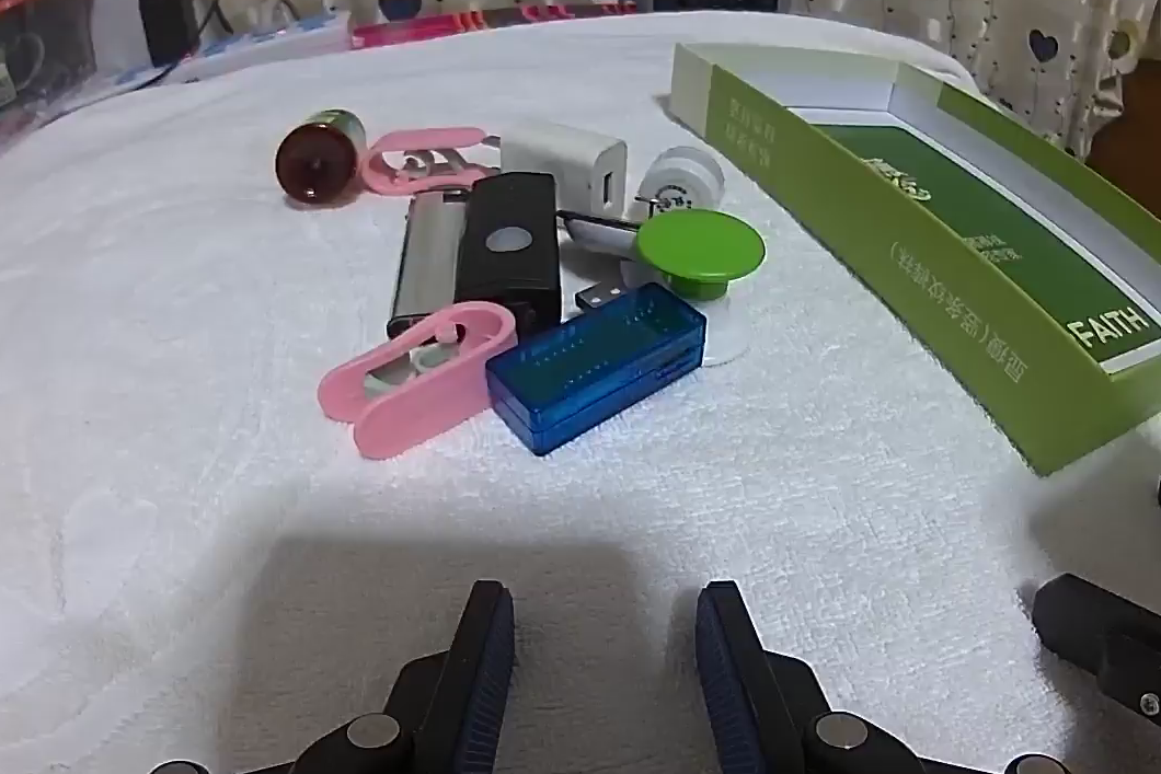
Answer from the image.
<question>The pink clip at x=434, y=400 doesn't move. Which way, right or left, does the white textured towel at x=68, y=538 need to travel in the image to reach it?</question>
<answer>Right</answer>
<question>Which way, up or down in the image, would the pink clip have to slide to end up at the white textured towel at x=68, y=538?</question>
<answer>Down</answer>
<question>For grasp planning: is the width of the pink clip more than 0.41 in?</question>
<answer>Yes</answer>
